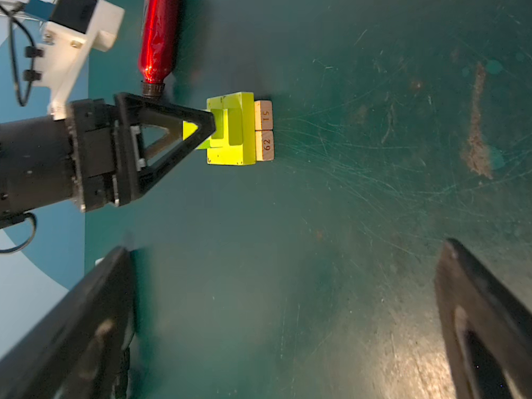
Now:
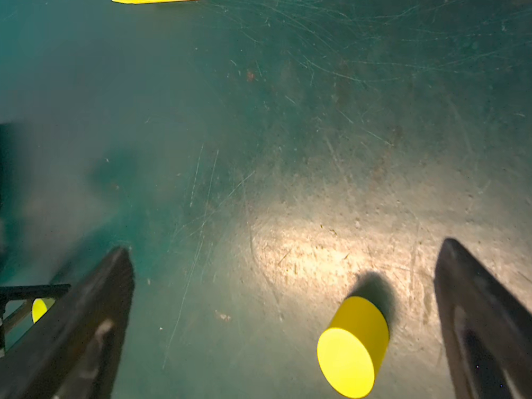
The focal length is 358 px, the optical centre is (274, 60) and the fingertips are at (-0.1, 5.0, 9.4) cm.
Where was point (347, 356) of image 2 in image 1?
out of view
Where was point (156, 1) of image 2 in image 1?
[239, 165]
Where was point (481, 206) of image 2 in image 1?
out of view
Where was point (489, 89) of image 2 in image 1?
out of view
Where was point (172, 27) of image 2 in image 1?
[253, 184]
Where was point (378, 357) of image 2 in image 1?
out of view
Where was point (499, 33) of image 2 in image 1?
out of view
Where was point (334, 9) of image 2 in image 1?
[381, 180]
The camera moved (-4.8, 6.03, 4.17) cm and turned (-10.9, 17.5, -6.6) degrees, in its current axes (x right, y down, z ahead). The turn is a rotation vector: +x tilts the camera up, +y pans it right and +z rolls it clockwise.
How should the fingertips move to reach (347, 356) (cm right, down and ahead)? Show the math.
Match in image 1: out of view, so can't triangulate
Depth by eye ≈ 17.8 cm
Right of the camera ≈ 3.6 cm
Down from the camera ≈ 13.8 cm
From the fingertips = (right, down, depth) - fingertips = (3.6, 13.8, 17.8) - (-0.1, 5.0, 9.4) = (3.7, 8.8, 8.4) cm
Between the fingers? no
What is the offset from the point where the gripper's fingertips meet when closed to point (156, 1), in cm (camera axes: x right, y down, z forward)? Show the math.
Match in image 1: (239, 165)
Lens distortion: small, but non-square pixels can throw off triangulation
Depth by eye ≈ 27.8 cm
Right of the camera ≈ -9.2 cm
Down from the camera ≈ -4.3 cm
From the fingertips = (right, down, depth) - fingertips = (-9.2, -4.3, 27.8) - (-0.1, 5.0, 9.4) = (-9.1, -9.3, 18.4) cm
Between the fingers? no
